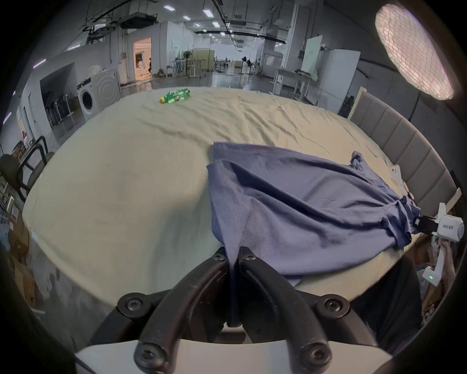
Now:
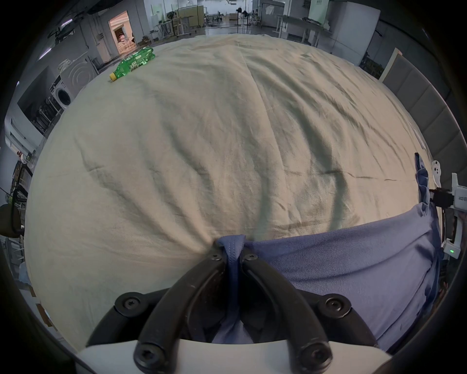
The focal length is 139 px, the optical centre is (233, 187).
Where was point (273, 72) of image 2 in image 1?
[256, 120]
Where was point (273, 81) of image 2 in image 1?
[255, 124]
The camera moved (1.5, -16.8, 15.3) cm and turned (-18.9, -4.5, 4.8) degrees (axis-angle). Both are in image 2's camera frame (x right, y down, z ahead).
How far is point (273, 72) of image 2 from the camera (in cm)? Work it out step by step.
In image 1: (256, 120)
Lens distortion: too large to triangulate
Depth ≈ 17.5 cm
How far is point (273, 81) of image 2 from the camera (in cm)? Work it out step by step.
In image 1: (255, 124)
Lens distortion: too large to triangulate
Depth ≈ 16.3 cm
